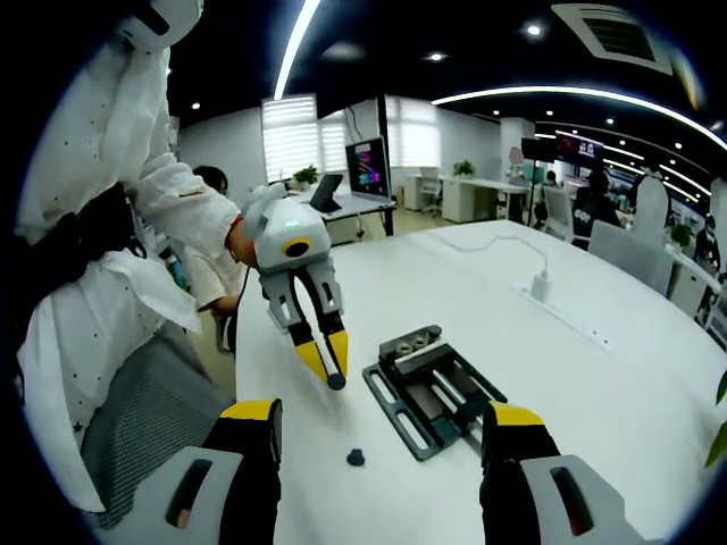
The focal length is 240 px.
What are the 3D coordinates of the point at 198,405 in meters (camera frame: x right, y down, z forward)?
(-0.220, 0.146, 0.216)

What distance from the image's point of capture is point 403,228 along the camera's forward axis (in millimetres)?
3574

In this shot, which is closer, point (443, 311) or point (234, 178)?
point (443, 311)

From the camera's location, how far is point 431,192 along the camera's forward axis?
13.228 feet

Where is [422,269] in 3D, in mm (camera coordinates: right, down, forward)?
(120, -49, 600)

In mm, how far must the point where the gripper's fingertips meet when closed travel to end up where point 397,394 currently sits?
173

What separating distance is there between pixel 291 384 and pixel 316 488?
0.514ft

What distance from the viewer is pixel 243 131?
312.6cm

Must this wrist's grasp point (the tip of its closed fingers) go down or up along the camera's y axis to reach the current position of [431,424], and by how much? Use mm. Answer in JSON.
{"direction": "down", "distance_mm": 83}

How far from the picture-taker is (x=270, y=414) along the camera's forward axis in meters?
0.120

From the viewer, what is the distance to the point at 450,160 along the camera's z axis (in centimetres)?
486.2

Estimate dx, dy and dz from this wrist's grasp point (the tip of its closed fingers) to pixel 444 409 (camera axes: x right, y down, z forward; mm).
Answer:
(74, 72, 112)

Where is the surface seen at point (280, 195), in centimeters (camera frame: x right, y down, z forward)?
(-9.4, -9.3, 21.4)

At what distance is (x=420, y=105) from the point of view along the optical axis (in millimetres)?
4076

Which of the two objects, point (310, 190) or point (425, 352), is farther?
point (310, 190)

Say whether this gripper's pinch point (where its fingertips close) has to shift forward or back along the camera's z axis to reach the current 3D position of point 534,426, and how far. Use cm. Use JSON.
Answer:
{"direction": "back", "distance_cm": 3.0}

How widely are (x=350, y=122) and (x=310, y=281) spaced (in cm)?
487.9

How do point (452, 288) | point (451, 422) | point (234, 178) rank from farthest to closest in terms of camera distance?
1. point (234, 178)
2. point (452, 288)
3. point (451, 422)

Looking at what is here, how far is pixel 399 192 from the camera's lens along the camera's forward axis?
4.819 meters

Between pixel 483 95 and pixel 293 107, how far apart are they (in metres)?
3.869

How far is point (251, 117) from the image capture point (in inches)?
120.90

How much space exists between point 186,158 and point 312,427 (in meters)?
4.787

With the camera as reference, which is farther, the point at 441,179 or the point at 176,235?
the point at 441,179

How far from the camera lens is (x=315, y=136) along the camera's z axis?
3789 mm

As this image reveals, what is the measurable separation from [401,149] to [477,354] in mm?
5075

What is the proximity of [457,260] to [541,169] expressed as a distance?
359.1 centimetres

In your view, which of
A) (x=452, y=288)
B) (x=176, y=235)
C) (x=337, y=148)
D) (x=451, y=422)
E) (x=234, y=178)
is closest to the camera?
(x=451, y=422)
